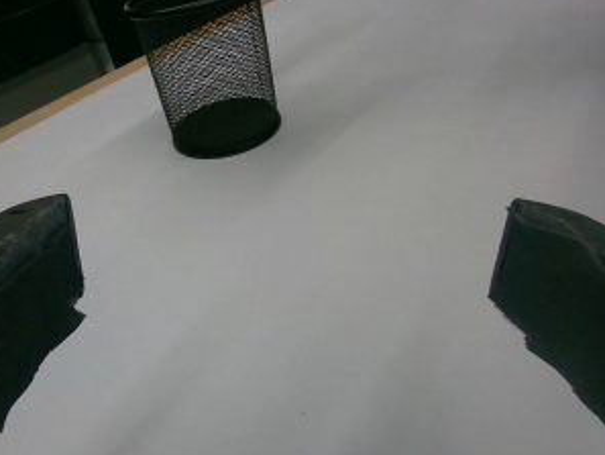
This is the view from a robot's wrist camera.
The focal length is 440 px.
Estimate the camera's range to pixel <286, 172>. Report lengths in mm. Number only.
281
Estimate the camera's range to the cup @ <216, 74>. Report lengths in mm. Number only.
278
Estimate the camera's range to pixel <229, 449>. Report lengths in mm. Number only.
149
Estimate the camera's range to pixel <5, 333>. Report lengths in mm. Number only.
60
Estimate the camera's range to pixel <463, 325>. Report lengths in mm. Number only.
180
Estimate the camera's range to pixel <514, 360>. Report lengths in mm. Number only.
166
